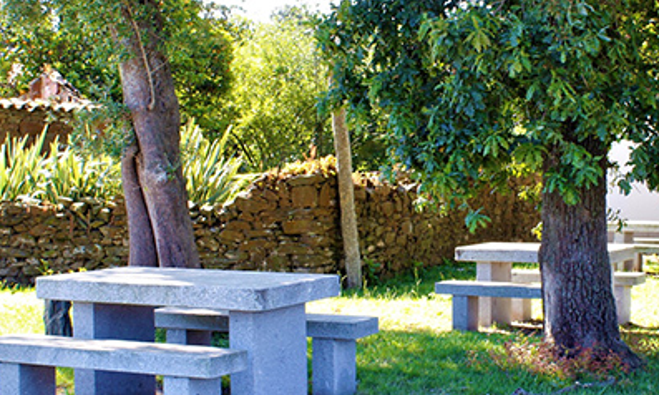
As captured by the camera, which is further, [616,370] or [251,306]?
[616,370]

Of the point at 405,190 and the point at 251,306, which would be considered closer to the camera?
the point at 251,306

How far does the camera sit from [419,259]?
12622mm

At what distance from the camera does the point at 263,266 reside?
36.5 ft

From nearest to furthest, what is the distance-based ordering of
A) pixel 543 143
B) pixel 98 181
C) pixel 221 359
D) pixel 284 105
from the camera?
pixel 221 359 → pixel 543 143 → pixel 98 181 → pixel 284 105

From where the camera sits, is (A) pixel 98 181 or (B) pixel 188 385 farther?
(A) pixel 98 181

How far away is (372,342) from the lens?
24.3ft

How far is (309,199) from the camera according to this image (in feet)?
36.8

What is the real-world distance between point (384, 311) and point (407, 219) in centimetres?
314

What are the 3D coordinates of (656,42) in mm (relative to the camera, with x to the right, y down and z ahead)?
(2076, -988, 5877)

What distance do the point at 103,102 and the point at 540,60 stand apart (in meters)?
3.73

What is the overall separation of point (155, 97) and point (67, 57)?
17517mm

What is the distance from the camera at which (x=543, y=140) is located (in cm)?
530

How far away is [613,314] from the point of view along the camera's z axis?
6307mm

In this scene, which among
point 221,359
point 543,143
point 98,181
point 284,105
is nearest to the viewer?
point 221,359

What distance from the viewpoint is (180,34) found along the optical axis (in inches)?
298

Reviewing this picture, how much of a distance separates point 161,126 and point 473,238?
25.0ft

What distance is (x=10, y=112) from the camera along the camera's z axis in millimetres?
14931

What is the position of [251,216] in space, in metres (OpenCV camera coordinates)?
(-0.90, 0.22, 11.14)

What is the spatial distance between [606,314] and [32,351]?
363 cm

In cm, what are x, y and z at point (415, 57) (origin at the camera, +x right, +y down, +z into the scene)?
(56, -90, 608)

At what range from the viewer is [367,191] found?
1170cm

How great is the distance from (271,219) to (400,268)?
2.02m
